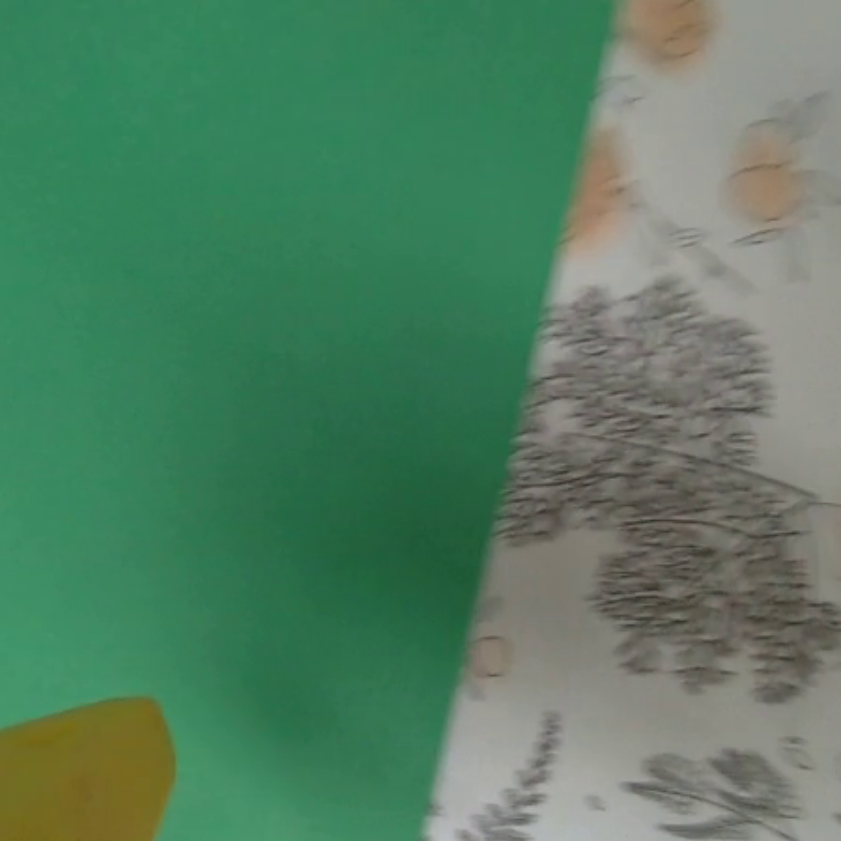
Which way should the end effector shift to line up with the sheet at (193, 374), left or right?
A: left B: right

A

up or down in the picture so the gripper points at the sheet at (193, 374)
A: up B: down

A

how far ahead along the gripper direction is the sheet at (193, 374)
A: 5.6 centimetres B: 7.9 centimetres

A

